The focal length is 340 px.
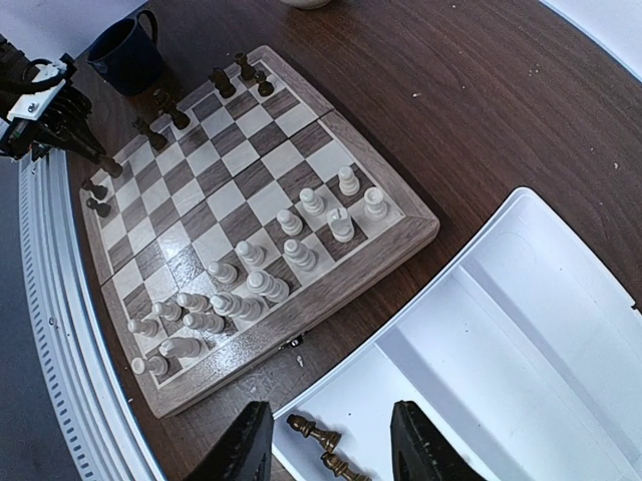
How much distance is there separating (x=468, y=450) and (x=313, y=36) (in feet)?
1.506

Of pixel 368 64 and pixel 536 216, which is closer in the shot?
pixel 536 216

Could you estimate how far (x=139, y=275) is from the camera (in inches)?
11.12

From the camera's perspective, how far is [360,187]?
10.55 inches

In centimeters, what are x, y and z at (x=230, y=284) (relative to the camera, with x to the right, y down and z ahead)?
(-7.6, 3.7, 26.3)

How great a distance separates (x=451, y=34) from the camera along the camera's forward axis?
1.103ft

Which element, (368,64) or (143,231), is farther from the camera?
(368,64)

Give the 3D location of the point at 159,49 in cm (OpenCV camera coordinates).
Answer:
(-26.1, -29.6, 43.5)

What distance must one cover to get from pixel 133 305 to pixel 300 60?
318mm

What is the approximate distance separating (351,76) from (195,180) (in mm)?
196

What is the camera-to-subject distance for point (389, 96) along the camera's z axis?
321 mm

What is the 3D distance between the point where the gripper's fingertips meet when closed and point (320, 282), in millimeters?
160

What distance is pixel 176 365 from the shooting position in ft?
0.821

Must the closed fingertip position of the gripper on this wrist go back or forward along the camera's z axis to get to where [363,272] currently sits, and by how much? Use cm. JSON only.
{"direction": "forward", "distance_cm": 15.5}

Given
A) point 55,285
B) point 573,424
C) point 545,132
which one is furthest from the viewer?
point 55,285

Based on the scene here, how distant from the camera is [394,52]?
13.39 inches

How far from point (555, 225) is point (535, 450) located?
177 mm

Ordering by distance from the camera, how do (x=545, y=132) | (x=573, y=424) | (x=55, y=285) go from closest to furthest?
(x=573, y=424) → (x=545, y=132) → (x=55, y=285)

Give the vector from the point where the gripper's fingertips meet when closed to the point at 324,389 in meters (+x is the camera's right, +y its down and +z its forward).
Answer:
(-0.003, 0.062, 0.153)

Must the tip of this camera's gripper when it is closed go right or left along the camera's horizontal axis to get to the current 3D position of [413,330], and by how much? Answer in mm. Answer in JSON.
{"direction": "right", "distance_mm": 65}

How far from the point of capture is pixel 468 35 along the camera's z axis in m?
0.332

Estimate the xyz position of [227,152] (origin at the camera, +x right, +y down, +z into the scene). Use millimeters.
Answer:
(-93, -80, 304)

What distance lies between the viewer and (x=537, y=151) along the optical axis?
0.274 meters

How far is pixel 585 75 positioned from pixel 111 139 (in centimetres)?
60.9

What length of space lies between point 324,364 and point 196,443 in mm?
142

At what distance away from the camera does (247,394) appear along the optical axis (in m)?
0.258

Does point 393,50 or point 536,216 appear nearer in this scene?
point 536,216
